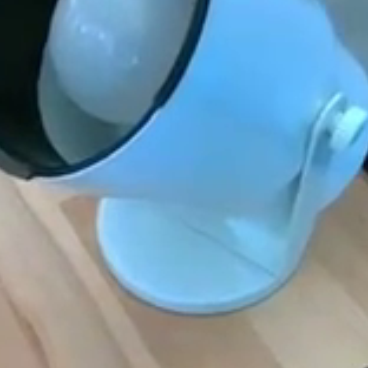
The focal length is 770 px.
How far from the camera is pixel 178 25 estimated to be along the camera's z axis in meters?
0.258

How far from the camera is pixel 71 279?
376 millimetres

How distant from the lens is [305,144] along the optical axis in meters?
0.289

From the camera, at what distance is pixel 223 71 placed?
236mm

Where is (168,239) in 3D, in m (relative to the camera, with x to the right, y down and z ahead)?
(-0.009, 0.027, 0.377)

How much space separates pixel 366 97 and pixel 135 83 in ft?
0.349

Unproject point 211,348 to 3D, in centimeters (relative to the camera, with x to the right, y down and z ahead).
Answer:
(1.2, 7.5, 35.0)

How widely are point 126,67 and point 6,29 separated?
0.058 m

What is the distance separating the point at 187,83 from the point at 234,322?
0.164m

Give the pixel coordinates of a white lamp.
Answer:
[150, 79]

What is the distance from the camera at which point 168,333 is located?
0.355 metres

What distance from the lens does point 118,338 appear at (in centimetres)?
35.5

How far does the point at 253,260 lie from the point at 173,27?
14.4cm

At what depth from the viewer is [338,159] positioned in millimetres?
310

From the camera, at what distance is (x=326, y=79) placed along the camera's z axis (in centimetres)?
29.0
